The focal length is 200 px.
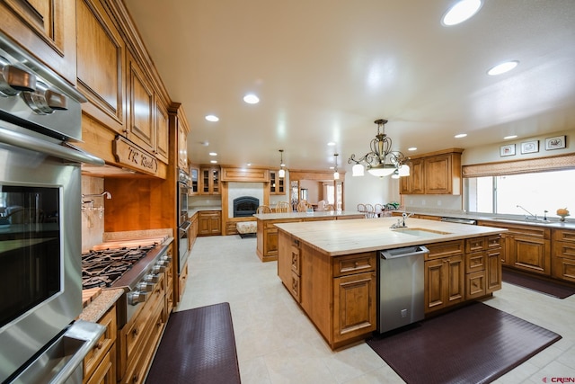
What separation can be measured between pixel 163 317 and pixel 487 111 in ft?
14.8

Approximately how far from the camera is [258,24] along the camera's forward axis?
1264mm

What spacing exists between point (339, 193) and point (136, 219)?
9122mm

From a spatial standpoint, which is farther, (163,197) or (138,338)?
(163,197)

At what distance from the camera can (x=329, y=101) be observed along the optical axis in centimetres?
228

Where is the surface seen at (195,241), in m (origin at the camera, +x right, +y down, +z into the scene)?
(-2.69, 1.45, 5.95)

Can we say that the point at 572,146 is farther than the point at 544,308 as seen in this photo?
Yes

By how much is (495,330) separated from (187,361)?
2.98 meters

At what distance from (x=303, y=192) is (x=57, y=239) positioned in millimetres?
11843

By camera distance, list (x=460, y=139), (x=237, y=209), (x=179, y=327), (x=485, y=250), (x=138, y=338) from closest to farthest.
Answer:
(x=138, y=338) < (x=179, y=327) < (x=485, y=250) < (x=460, y=139) < (x=237, y=209)

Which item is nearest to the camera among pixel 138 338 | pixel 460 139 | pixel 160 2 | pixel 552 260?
pixel 160 2

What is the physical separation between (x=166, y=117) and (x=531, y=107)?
4.36 metres

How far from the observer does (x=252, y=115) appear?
2.70m

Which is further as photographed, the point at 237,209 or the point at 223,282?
the point at 237,209

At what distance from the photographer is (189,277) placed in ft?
11.3

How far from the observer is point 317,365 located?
1673 mm

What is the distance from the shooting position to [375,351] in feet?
5.97

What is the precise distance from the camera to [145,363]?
4.90 ft

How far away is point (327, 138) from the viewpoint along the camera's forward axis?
3.81 m

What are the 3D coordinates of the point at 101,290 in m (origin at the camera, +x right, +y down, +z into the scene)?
(-0.97, 0.51, 1.06)

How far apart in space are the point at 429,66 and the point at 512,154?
4.00 metres

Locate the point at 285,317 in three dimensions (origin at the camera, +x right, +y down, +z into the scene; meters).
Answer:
(-0.03, 1.44, 2.34)

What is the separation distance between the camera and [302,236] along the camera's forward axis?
7.63ft
